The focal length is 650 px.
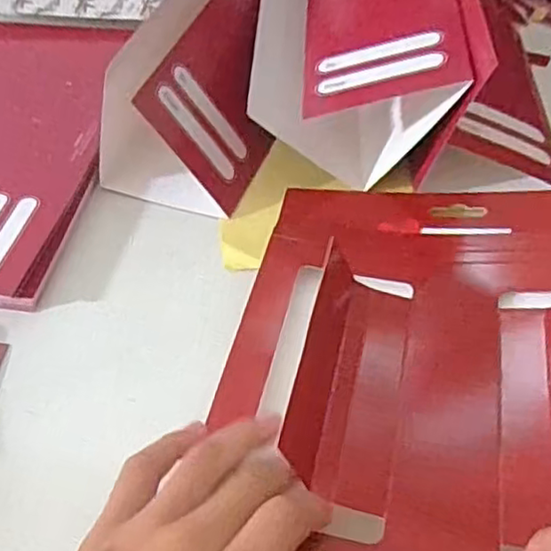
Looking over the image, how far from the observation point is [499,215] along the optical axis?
1.220 ft

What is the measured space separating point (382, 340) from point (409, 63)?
0.16 meters

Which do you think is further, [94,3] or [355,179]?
[94,3]

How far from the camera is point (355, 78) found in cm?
37.4

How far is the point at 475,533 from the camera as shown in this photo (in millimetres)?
237

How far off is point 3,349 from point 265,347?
139 mm

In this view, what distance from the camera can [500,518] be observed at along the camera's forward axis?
0.790 ft

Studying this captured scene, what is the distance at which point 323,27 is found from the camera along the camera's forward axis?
22.08 inches

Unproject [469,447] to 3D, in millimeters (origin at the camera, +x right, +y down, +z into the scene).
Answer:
(78, 70, 266)

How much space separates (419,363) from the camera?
0.30 m

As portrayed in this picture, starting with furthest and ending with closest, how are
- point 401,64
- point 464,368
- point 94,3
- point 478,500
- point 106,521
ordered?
point 94,3, point 401,64, point 464,368, point 478,500, point 106,521

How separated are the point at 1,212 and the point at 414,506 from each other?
0.905ft

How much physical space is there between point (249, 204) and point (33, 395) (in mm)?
168

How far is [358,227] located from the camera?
375 mm

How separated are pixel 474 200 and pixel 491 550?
20.9 centimetres

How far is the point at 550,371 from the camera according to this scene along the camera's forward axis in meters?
0.29

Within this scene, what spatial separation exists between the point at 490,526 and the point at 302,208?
210 mm

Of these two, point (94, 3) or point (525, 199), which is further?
point (94, 3)

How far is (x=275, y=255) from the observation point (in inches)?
13.92

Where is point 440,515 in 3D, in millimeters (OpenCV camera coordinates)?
(61, 90, 242)

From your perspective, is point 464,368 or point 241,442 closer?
point 241,442

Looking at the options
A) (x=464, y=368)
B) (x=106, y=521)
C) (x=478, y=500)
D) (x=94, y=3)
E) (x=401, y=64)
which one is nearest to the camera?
(x=106, y=521)

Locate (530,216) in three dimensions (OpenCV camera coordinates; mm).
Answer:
(133, -29, 366)
